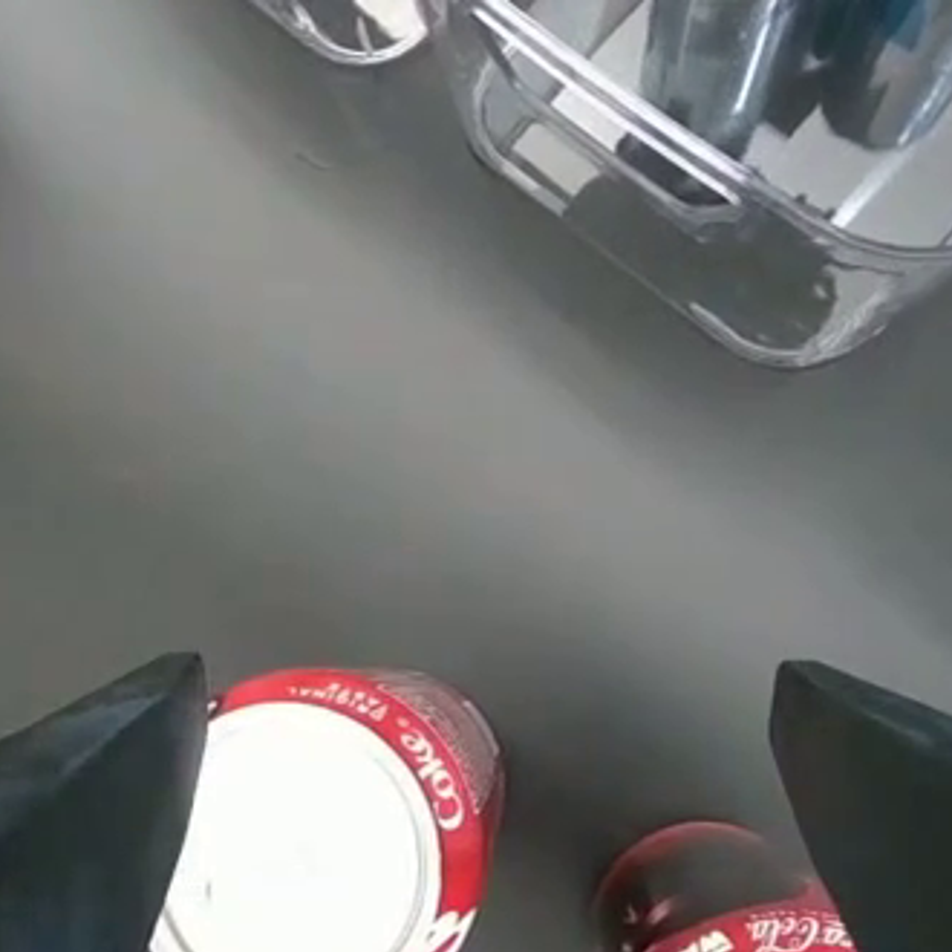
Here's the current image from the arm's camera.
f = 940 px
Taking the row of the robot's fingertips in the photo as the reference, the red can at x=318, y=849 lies below it.
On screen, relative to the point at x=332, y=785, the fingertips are higher.
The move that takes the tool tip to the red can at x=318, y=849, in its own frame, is 2.5 centimeters left, 5.3 centimeters down and 3.6 centimeters forward.
